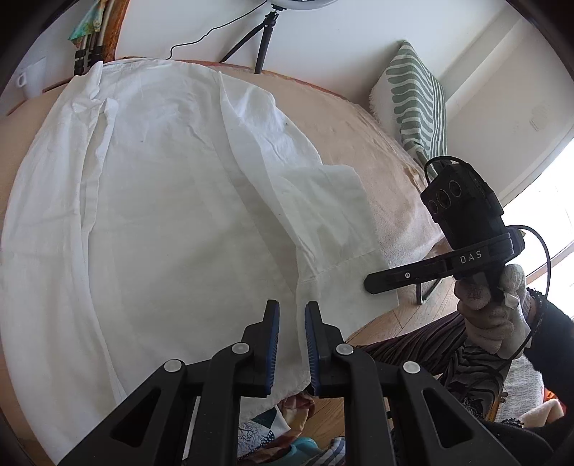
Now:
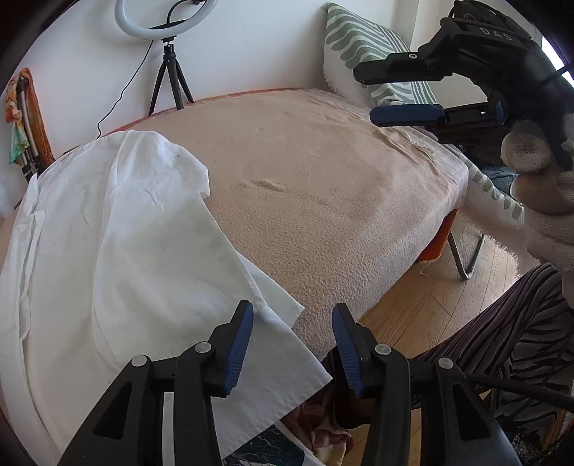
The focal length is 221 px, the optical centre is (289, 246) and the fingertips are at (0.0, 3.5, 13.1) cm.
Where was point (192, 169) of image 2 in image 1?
[304, 143]
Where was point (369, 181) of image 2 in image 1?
[403, 205]
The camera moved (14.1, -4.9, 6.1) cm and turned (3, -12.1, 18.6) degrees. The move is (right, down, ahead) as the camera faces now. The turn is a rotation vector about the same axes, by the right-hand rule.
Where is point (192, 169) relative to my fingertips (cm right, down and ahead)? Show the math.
In image 1: (304, 143)
Lens distortion: too large to triangulate
Estimated depth ≈ 21.7 cm
Right of the camera ≈ -10.8 cm
Down from the camera ≈ -8.5 cm
Offset = (right, down, depth) − fingertips = (-10.8, -8.5, 21.7) − (0.0, 3.5, 13.1) = (-10.8, -12.0, 8.6) cm
Would closing now pinch that exact spot? no
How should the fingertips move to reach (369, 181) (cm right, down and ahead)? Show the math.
In image 1: (403, 205)
Lens distortion: too large to triangulate
Estimated depth ≈ 24.3 cm
Right of the camera ≈ 9.5 cm
Down from the camera ≈ -7.7 cm
Offset = (right, down, depth) − fingertips = (9.5, -7.7, 24.3) − (0.0, 3.5, 13.1) = (9.5, -11.2, 11.2) cm
Would closing now pinch that exact spot? no
